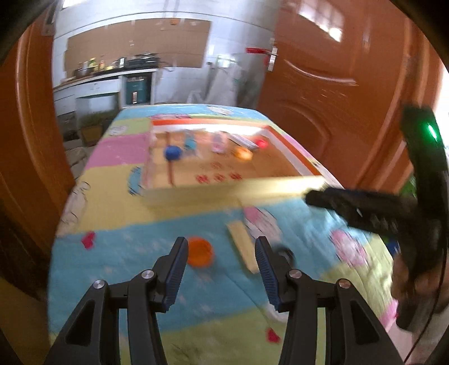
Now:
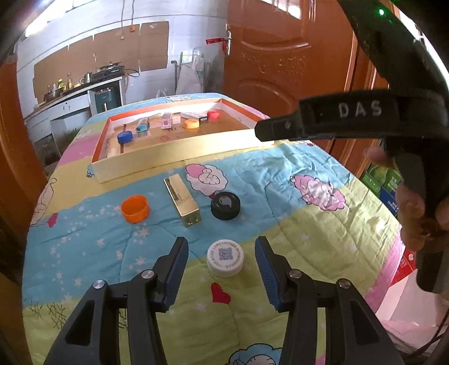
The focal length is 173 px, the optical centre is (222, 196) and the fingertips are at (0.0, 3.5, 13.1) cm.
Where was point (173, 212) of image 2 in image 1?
[235, 260]
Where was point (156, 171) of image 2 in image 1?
[212, 208]
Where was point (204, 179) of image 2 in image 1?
[261, 226]
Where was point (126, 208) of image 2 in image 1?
[189, 251]
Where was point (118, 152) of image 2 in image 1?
[168, 174]
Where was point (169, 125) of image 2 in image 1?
[221, 149]
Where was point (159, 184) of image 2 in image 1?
[218, 225]
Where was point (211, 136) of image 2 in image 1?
[270, 181]
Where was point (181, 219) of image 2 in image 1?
[245, 270]
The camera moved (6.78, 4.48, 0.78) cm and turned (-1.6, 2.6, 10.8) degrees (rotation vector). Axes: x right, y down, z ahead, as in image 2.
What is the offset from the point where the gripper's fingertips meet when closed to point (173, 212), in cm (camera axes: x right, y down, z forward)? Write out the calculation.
Same point in image 1: (235, 260)
Lens distortion: small
Corrected for the turn = (235, 260) rotated by (1.6, -2.6, -10.8) degrees = (238, 252)
Shift in x = 238 - 173 = 65 px
Pixels from centre = 238 - 222 = 16 px
Depth = (focal length * move right - pixels from centre * move ahead) / shift = (173 * 6.78 - 16 * 0.78) / 65 = (1172.94 - 12.48) / 65 = 1160.46 / 65 = 17.9 cm
Right of the camera ≈ -5.2 cm
Down from the camera ≈ 1.7 cm
From the fingertips = (right, down, depth) - fingertips = (-5.2, 1.7, 17.9) - (0.0, 3.5, 13.1) = (-5.2, -1.8, 4.8) cm
Would closing now pinch that exact spot? no
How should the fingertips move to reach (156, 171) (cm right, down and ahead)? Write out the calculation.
Same point in image 1: (212, 208)
Lens distortion: too large to triangulate
Depth ≈ 21.5 cm
Right of the camera ≈ -8.8 cm
Down from the camera ≈ -3.3 cm
From the fingertips = (right, down, depth) - fingertips = (-8.8, -3.3, 21.5) - (0.0, 3.5, 13.1) = (-8.8, -6.8, 8.4) cm
Would closing now pinch that exact spot? no
